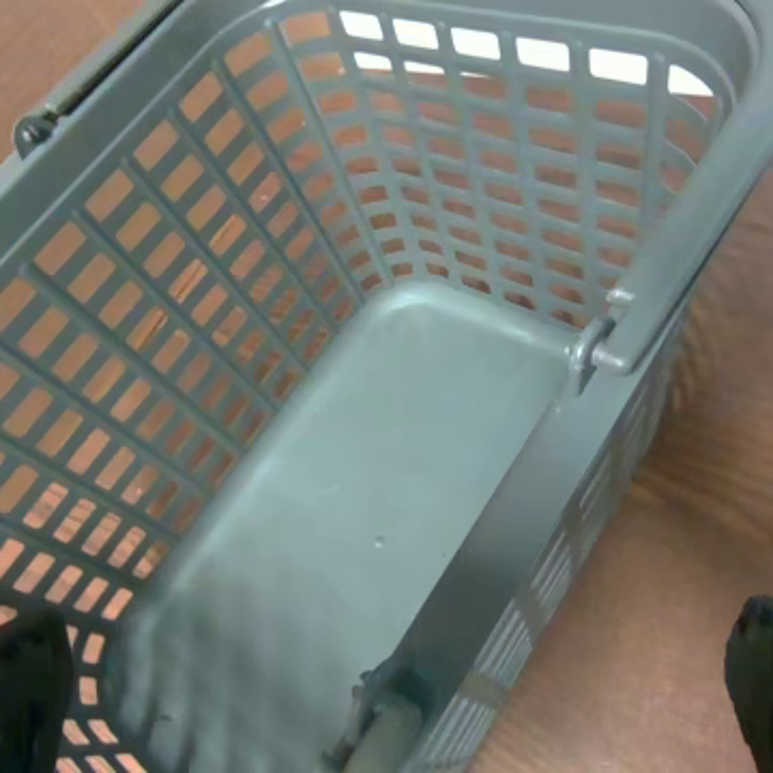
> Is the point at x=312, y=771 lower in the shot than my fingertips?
Yes.
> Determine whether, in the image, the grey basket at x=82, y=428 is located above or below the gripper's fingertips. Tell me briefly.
In the image, the grey basket at x=82, y=428 is above the gripper's fingertips.
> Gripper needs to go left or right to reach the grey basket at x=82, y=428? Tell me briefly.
From what I can see, left.
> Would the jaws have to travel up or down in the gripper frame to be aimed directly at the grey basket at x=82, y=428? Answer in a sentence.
It's down in the gripper's frame.
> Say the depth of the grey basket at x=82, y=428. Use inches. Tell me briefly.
About 15 inches.
